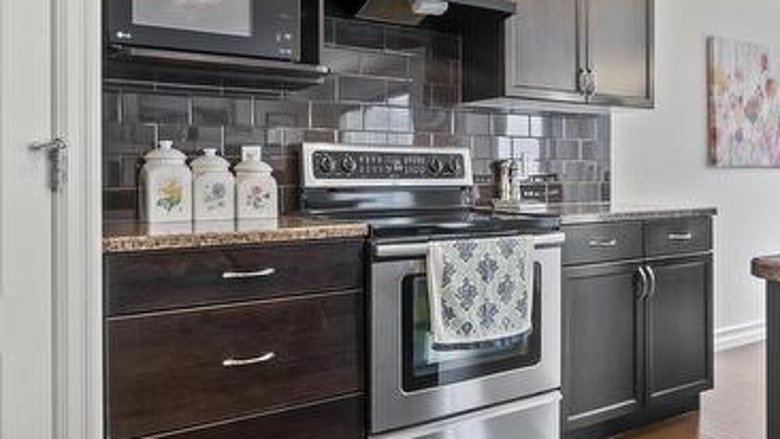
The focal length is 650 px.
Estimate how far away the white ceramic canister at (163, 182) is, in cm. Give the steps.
Edge pixels: (166, 140), (166, 224)
Real size ≈ 27.9 cm
Apparent size = 224 - 140 = 84 px
Depth = focal length · real size / apparent size = 650 · 27.9 / 84 = 215.9 cm
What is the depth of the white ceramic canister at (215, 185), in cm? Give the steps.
Edge pixels: (210, 148), (214, 222)
Real size ≈ 25.2 cm
Apparent size = √((214 - 210)² + (222 - 148)²) = 74 px
Depth = focal length · real size / apparent size = 650 · 25.2 / 74 = 221.4 cm
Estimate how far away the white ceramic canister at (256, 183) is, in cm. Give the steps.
Edge pixels: (254, 145), (257, 221)
Real size ≈ 26.9 cm
Apparent size = √((257 - 254)² + (221 - 145)²) = 76 px
Depth = focal length · real size / apparent size = 650 · 26.9 / 76 = 230.1 cm
